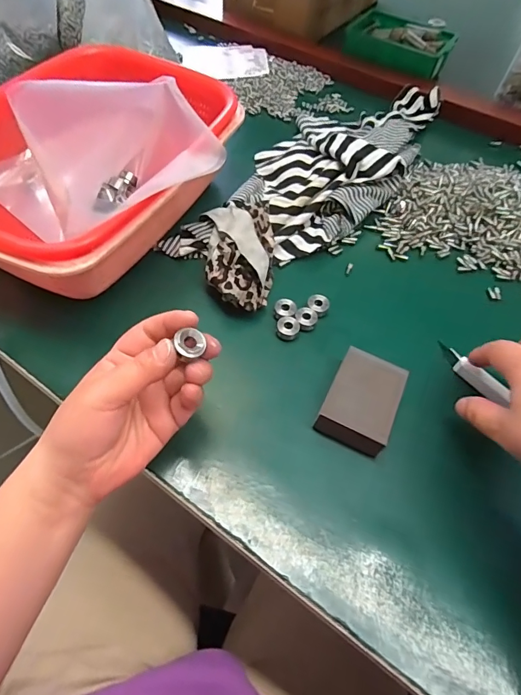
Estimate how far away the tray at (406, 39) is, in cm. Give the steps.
Endpoints: (344, 28), (447, 57)
Real size ≈ 16.1 cm
Apparent size = √((447 - 344)² + (57 - 28)²) = 107 px
Focal length ≈ 430 px
Distance from the camera = focal length × real size / apparent size = 430 × 16.1 / 107 = 64.7 cm
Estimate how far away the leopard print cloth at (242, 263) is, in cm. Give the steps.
Endpoints: (239, 204), (242, 310)
Real size ≈ 10.0 cm
Apparent size = √((242 - 239)² + (310 - 204)²) = 106 px
Distance from the camera = focal length × real size / apparent size = 430 × 10.0 / 106 = 40.6 cm
